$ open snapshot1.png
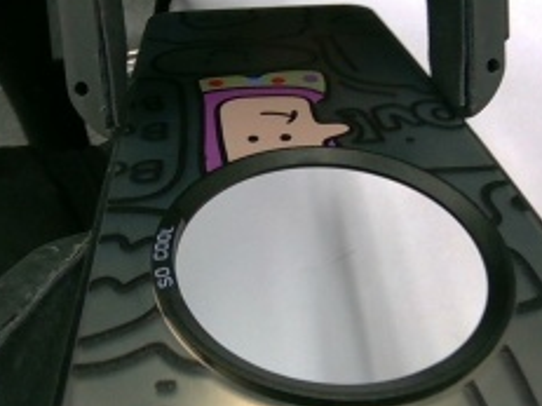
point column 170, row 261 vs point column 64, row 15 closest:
point column 170, row 261
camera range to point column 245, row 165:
0.09 m
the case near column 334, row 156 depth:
0.09 m
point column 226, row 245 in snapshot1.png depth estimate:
0.08 m
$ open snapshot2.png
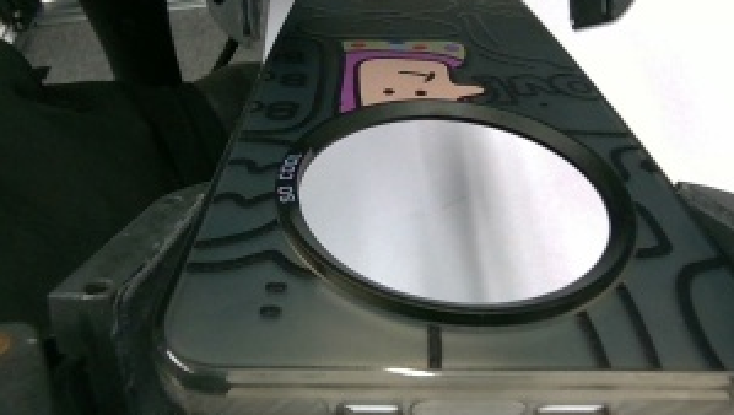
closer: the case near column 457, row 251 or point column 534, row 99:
point column 534, row 99
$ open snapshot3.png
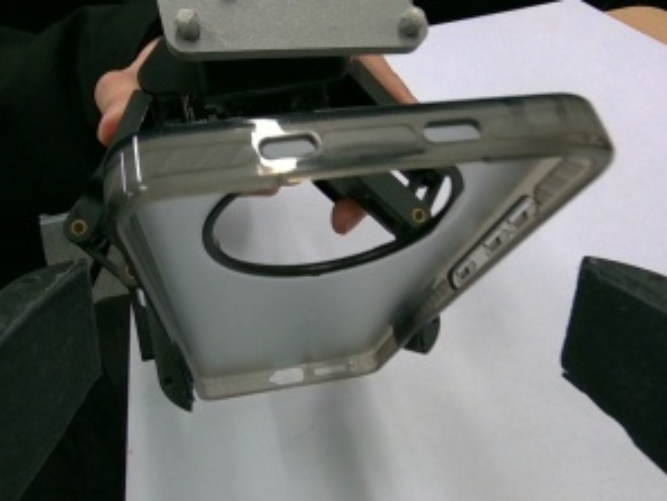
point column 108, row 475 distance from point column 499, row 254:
0.26 m
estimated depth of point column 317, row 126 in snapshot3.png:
0.07 m
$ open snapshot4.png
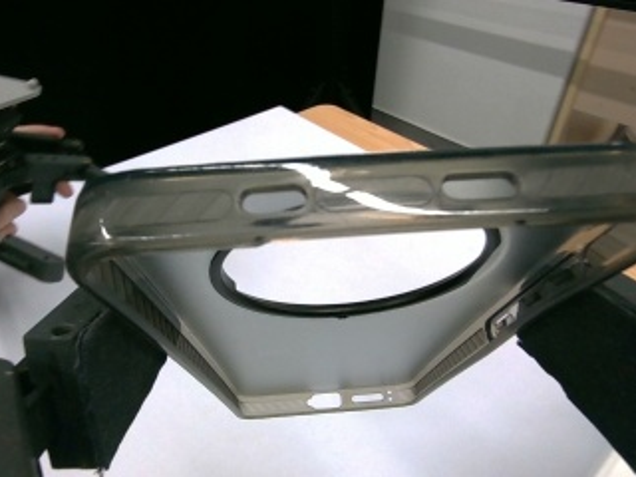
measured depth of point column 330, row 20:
1.47 m
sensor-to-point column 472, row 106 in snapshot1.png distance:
0.12 m
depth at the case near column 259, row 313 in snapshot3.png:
0.14 m
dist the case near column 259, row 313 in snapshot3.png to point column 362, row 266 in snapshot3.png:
0.04 m
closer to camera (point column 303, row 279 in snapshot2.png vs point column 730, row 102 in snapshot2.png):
point column 303, row 279 in snapshot2.png
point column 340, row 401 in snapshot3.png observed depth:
0.24 m
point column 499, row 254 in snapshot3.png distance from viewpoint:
0.12 m
